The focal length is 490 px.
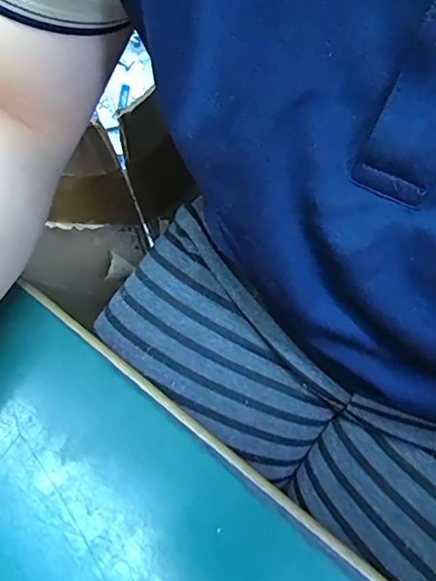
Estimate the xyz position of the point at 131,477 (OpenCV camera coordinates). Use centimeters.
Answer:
(-3.3, 7.1, 19.6)

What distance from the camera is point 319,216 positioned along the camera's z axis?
187 millimetres

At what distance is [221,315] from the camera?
364mm

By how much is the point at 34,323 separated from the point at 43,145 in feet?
0.29

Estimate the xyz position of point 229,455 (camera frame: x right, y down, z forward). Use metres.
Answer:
(0.005, 0.064, 0.199)

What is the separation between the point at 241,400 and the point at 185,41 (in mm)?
255

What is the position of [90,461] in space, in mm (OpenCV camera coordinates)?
(-50, 66, 199)

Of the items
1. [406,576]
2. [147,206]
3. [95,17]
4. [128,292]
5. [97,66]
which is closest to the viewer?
[95,17]

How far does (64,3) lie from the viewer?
0.20 m

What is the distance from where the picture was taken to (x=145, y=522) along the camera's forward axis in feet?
0.62

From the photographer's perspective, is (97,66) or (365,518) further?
(365,518)

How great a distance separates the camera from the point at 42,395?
214mm

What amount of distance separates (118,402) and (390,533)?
0.21 metres

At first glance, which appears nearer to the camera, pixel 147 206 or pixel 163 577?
pixel 163 577

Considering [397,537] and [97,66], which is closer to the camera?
[97,66]

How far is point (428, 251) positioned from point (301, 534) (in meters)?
0.11

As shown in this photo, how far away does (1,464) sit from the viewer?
0.20m

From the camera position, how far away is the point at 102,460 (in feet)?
0.65

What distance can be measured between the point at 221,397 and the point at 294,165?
222mm

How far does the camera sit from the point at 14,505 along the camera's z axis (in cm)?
19.4

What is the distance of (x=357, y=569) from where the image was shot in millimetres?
177

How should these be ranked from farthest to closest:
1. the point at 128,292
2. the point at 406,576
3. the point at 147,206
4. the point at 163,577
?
the point at 147,206, the point at 128,292, the point at 406,576, the point at 163,577
